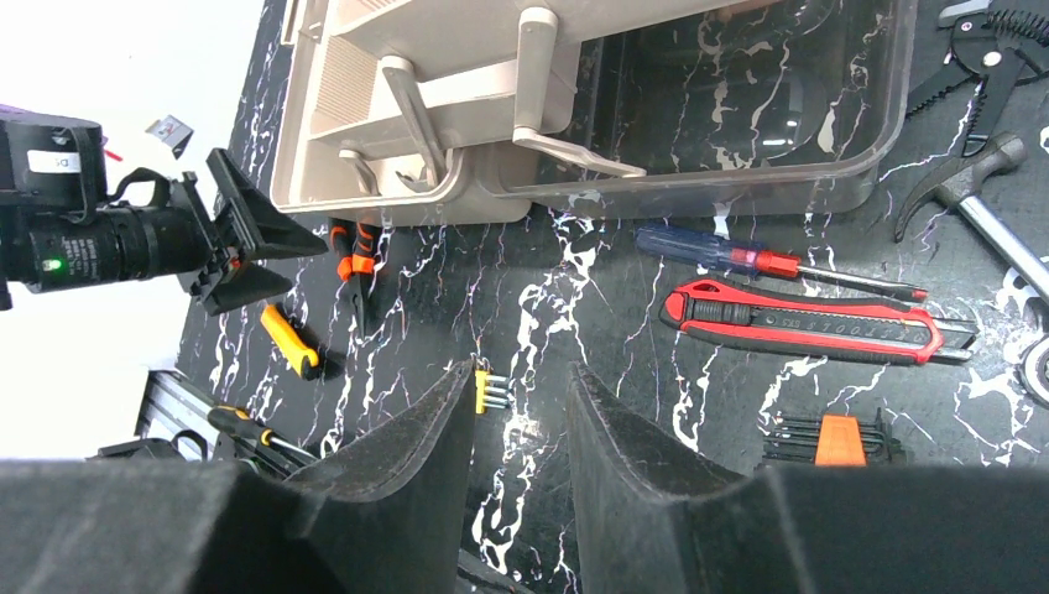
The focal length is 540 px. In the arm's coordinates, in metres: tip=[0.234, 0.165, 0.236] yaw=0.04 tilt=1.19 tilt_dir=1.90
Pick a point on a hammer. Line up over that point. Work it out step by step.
Hammer: pixel (951, 185)
Going straight down, the gripper lands at: (720, 397)
Error right in the picture: about 0.128 m
Error up in the picture: about 0.099 m
Picture right, in the arm's axes = (cos(yaw), sin(yaw)) = (cos(0.04), sin(0.04)) = (0.999, 0.040)
Picture up, in the arm's axes = (-sin(yaw), cos(yaw)) = (-0.040, 0.999)
Move = error right * picture right + error up * picture up = 0.128 * (0.999, 0.040) + 0.099 * (-0.040, 0.999) = (0.124, 0.104) m
Target = tip + move = (0.234, 0.165) + (0.124, 0.104) = (0.358, 0.269) m
Distance to move = sqrt(0.124^2 + 0.104^2) = 0.162 m
Already lined up (within 0.02 m)? 0.162 >= 0.02, so no
